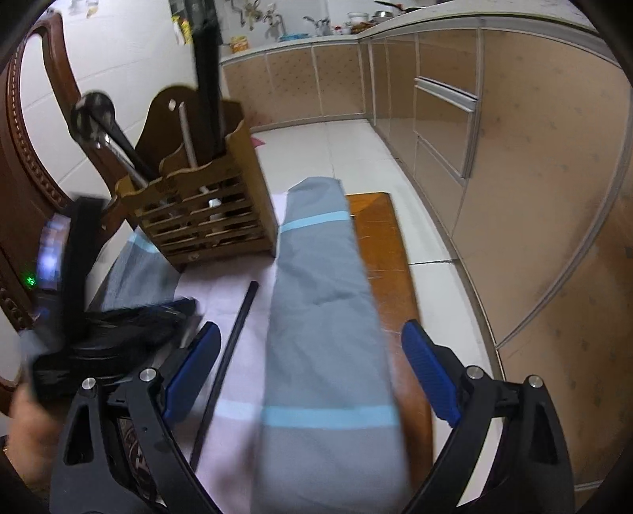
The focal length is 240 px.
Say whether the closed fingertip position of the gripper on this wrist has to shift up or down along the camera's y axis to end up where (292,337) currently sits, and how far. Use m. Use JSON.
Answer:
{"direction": "down", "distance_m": 0.029}

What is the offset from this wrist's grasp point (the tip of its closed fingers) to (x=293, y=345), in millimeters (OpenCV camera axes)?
(-17, 34, 57)

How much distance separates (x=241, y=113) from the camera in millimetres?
199

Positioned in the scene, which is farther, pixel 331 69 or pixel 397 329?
pixel 331 69

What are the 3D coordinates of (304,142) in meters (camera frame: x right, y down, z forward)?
(-0.061, -0.827, 1.617)

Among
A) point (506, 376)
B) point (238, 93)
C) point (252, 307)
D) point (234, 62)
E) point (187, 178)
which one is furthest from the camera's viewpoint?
point (238, 93)

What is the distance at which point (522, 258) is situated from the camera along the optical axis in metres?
0.367

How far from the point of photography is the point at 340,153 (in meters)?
1.404

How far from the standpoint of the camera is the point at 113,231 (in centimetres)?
27.2

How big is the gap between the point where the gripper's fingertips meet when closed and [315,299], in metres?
0.083

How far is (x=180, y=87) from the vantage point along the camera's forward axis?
0.170 meters

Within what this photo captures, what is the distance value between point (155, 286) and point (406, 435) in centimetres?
31.9

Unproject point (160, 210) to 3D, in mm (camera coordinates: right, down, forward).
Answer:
(-152, -47, 205)

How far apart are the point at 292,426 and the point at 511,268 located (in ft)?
1.770

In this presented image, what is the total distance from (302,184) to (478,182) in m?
0.478

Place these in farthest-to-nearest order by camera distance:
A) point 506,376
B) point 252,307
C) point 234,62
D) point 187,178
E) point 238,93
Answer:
point 238,93 > point 234,62 > point 506,376 > point 252,307 > point 187,178

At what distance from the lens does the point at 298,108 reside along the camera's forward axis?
1.813 metres

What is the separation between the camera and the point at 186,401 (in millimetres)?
71

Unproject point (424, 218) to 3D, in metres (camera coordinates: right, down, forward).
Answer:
(0.443, -0.154, 0.895)

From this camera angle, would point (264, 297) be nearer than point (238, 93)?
Yes

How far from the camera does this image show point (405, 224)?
890 millimetres

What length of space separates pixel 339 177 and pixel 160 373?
123.3 cm

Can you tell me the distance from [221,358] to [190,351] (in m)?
0.116

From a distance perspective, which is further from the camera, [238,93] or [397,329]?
[238,93]

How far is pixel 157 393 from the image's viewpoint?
0.202ft

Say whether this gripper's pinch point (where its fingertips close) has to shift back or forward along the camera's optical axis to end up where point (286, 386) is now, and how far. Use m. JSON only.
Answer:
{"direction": "forward", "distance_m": 0.034}

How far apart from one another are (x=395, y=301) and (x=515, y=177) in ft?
1.394
